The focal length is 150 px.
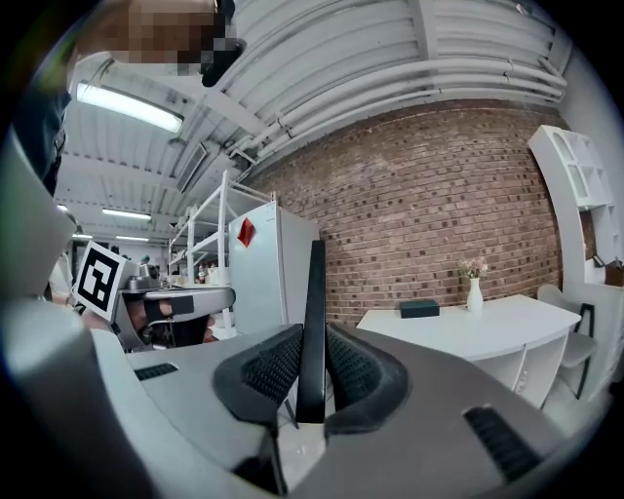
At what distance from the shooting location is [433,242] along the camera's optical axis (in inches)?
36.65

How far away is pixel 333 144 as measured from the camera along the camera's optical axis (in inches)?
54.78

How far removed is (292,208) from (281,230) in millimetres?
797

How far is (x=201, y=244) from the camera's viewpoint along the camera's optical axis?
1.303 m

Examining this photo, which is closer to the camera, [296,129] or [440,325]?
[440,325]

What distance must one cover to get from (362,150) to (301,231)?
1.002m

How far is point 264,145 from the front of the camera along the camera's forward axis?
5.242 ft

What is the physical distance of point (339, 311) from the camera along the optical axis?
4.099ft

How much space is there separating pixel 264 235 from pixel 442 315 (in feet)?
4.035

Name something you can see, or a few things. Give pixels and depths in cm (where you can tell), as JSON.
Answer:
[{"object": "white vase", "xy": [475, 294]}, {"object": "dark box", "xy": [419, 308], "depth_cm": 78.8}]

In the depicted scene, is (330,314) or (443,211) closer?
(443,211)

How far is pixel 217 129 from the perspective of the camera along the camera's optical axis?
4.588 ft

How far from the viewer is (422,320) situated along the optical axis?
0.744 metres

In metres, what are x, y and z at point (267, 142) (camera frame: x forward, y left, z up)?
(1.548, 0.588, 1.318)

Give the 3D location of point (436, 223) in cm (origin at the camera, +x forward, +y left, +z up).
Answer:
(92.5, -90.5, 19.6)

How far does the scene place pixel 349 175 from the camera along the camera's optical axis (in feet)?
4.223

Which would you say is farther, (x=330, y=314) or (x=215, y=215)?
(x=215, y=215)

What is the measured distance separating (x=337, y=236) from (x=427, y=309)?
2.925ft
